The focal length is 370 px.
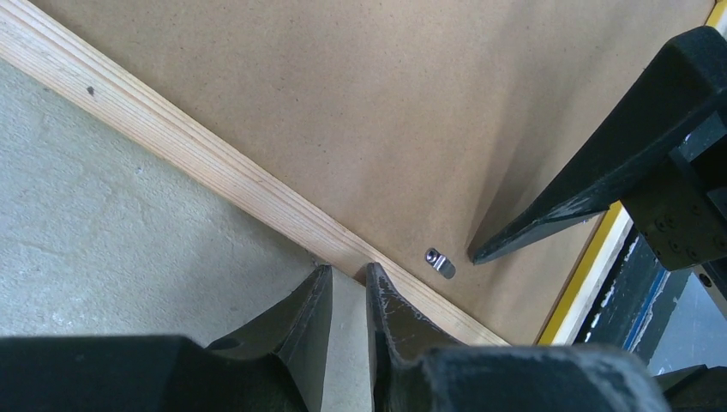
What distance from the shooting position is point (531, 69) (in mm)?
193

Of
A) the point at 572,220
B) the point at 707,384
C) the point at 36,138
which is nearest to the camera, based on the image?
the point at 36,138

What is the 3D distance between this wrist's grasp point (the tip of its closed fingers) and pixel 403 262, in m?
0.033

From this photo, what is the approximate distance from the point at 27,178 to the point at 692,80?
7.56 inches

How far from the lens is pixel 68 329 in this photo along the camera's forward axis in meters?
0.118

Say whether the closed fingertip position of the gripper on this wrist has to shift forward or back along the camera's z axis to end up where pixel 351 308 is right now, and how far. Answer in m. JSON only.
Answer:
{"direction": "forward", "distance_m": 0.023}

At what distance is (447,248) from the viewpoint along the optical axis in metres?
0.184

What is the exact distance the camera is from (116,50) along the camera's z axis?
0.109 meters

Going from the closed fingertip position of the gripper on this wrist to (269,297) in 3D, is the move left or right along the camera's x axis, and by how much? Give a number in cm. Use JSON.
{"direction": "left", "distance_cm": 3.3}

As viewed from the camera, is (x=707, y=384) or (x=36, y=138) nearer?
(x=36, y=138)

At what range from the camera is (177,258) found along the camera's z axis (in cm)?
13.1

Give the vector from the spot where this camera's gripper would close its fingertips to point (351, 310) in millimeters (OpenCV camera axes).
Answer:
(-1, 22, 23)

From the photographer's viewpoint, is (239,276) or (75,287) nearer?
(75,287)

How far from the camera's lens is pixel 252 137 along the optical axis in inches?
5.15

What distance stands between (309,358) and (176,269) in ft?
0.239

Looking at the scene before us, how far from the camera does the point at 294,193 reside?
0.137m

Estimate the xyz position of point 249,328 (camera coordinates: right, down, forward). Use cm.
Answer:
(-2.7, 2.7, 8.2)

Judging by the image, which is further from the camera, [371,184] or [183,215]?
[371,184]

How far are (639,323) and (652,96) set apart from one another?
0.285 metres

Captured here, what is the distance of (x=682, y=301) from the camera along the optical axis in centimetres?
35.2

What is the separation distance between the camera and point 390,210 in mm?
164

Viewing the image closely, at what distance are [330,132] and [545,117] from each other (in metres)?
0.131

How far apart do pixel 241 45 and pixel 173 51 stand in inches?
0.84

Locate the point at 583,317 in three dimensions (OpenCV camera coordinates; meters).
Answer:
(0.165, 0.082, 0.280)

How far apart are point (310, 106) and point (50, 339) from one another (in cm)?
11.8

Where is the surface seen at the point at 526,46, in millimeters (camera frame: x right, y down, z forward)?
(82, -84, 189)

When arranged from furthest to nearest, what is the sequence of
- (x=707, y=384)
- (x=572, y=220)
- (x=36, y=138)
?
(x=572, y=220)
(x=707, y=384)
(x=36, y=138)
